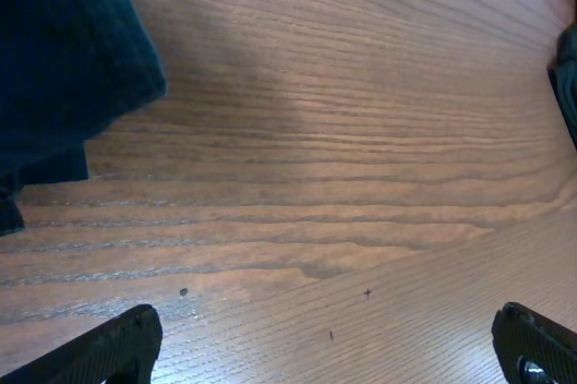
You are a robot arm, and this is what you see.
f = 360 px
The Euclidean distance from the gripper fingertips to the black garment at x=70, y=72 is 8.2 cm.
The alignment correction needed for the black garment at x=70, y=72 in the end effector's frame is 5.2 cm to the left and 6.3 cm up.
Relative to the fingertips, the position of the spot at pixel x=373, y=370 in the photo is lower.
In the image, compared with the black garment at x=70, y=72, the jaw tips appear lower.
